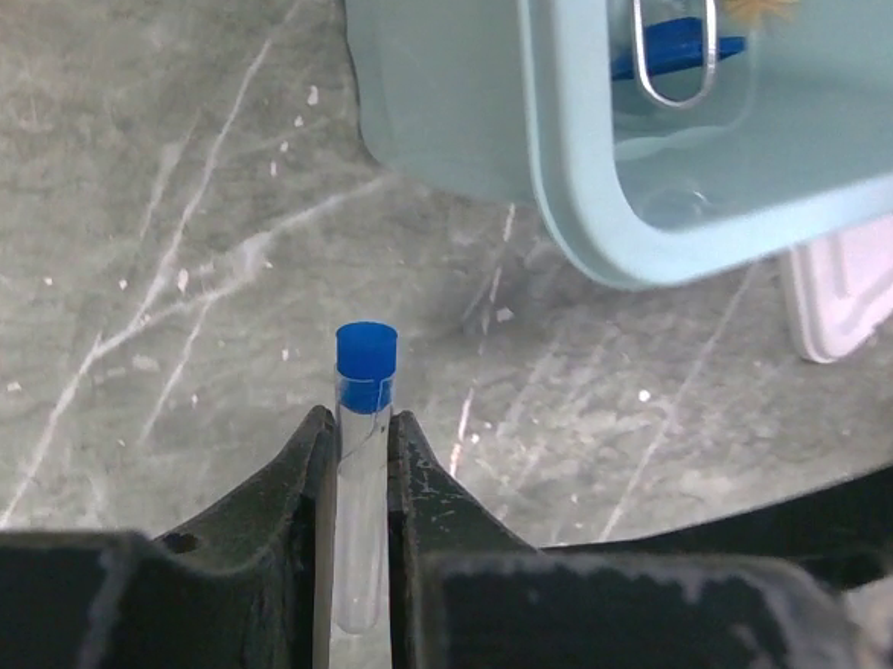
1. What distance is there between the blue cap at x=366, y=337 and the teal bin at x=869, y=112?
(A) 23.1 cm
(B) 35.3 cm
A
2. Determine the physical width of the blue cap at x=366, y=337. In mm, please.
12 mm.
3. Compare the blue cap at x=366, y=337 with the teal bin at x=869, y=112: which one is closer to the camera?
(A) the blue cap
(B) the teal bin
A
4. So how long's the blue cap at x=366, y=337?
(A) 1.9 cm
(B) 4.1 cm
A
